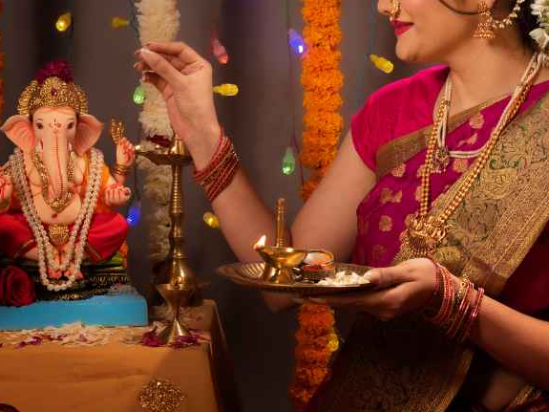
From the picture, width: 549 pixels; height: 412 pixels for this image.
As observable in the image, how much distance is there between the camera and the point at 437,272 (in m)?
2.04

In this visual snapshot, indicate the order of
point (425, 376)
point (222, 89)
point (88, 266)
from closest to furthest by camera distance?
point (425, 376) < point (88, 266) < point (222, 89)

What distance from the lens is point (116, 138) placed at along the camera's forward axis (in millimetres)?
2716

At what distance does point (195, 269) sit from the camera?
12.1ft

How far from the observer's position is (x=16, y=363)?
241cm

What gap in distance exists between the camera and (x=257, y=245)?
1969 mm

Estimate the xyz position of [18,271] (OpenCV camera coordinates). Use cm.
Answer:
(-59, 15, 261)

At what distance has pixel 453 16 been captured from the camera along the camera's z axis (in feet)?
7.52

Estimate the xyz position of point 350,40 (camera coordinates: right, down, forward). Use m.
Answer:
(0.25, -0.54, 3.62)

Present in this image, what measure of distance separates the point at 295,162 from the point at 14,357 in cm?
142

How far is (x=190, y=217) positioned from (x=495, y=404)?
5.36 ft

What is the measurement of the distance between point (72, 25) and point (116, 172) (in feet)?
3.06

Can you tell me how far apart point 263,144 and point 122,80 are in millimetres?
490

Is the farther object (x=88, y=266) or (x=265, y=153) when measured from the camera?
(x=265, y=153)

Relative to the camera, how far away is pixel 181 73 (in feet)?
8.30

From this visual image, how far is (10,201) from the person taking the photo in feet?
8.59

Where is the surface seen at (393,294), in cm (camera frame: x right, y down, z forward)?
(21, 16, 197)

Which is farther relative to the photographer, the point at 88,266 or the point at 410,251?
the point at 88,266

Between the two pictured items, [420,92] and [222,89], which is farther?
[222,89]

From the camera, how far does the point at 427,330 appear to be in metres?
2.23

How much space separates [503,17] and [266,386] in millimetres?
1809

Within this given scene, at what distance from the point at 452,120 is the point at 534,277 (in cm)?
41

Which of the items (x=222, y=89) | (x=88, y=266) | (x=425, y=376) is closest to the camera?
(x=425, y=376)
